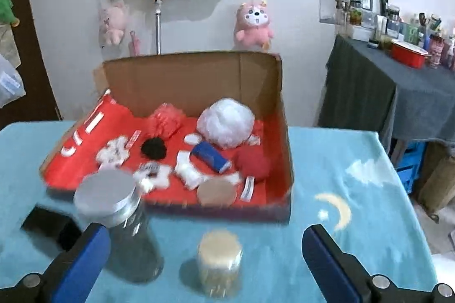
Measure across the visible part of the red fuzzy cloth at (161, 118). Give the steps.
Actual span ≈ 5.4 cm
Edges: (154, 111), (174, 133)
Span in pixels = √((174 − 154)² + (133 − 111)²) = 30 px
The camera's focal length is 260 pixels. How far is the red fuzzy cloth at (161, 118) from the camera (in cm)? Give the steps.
Depth = focal length × actual span ÷ span in pixels = 260 × 5.4 ÷ 30 = 46.8 cm
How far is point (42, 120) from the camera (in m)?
1.576
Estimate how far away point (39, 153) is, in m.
0.489
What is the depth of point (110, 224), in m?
0.191
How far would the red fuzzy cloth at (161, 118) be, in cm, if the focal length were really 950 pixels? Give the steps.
Depth = focal length × actual span ÷ span in pixels = 950 × 5.4 ÷ 30 = 171.0 cm
